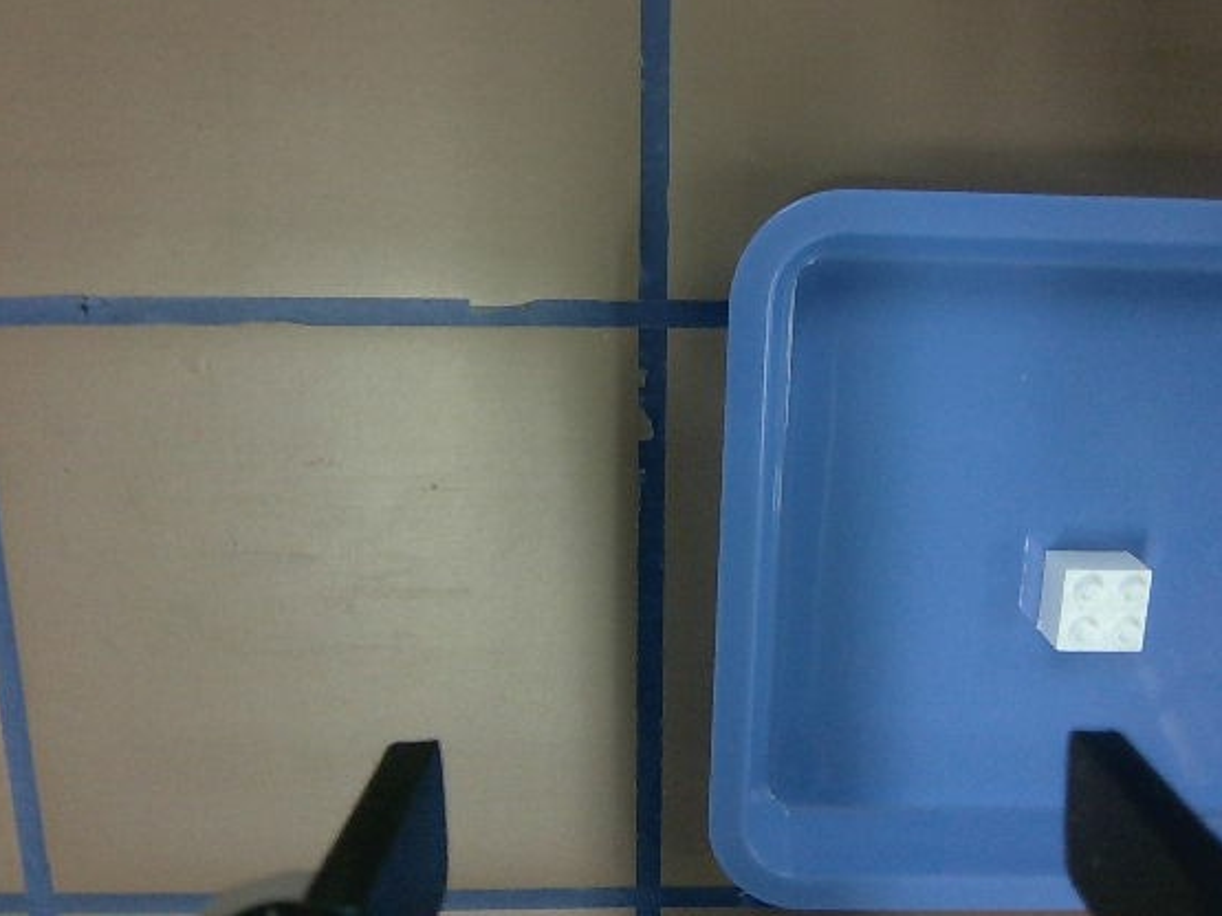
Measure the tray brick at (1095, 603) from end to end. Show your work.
True span ≈ 3.6 cm
Endpoints: (1095, 551), (1095, 652)
Apparent span = 652 - 551 = 101 px
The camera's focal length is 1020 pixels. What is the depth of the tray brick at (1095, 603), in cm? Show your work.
Depth = focal length * true span / apparent span = 1020 * 3.6 / 101 = 36.4 cm
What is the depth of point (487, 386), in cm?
36.4
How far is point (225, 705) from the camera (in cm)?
38.8
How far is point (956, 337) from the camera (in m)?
0.36
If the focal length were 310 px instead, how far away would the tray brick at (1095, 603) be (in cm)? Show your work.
Depth = focal length * true span / apparent span = 310 * 3.6 / 101 = 11.0 cm
